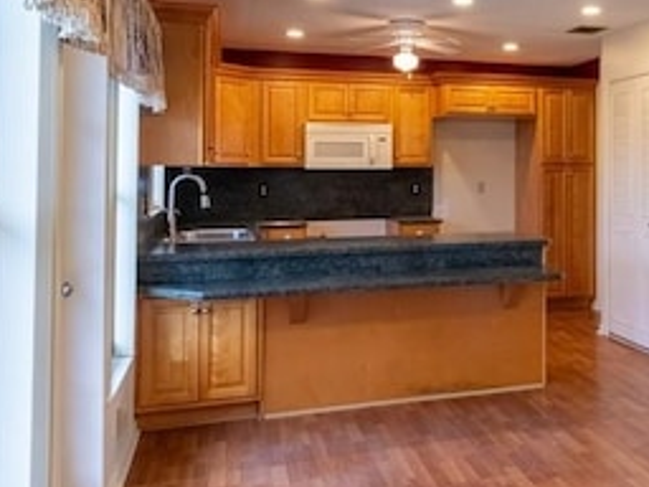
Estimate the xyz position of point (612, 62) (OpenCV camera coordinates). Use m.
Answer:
(2.25, -1.42, 5.47)

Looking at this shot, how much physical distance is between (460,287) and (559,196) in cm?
284

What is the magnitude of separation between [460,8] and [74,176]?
2777 millimetres

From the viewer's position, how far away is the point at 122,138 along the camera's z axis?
3870mm

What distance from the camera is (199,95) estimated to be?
4157 millimetres

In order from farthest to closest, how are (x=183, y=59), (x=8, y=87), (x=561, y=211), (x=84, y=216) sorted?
(x=561, y=211)
(x=183, y=59)
(x=84, y=216)
(x=8, y=87)

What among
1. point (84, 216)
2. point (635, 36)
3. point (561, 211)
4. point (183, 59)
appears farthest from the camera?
point (561, 211)

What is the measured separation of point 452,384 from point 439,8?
7.85 ft

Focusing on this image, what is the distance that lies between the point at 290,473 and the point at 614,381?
2.15 metres

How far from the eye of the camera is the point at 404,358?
441 centimetres

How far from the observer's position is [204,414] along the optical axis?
4.33 metres

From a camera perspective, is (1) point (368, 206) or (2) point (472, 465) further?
(1) point (368, 206)

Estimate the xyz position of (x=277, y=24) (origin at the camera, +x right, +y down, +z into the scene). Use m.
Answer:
(-0.33, -1.65, 5.69)

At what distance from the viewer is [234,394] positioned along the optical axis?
4.28 metres

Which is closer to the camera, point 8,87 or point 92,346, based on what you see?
point 8,87

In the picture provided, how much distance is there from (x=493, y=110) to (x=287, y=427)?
3.66 m

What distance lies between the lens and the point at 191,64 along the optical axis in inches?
163

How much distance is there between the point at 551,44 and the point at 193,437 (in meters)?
4.12

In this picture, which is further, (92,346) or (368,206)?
(368,206)

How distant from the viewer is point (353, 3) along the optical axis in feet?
15.8

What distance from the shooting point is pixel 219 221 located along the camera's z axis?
23.6ft

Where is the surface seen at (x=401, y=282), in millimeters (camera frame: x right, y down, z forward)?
(440, 209, 4172)

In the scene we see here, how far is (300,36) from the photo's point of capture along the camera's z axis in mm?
6187
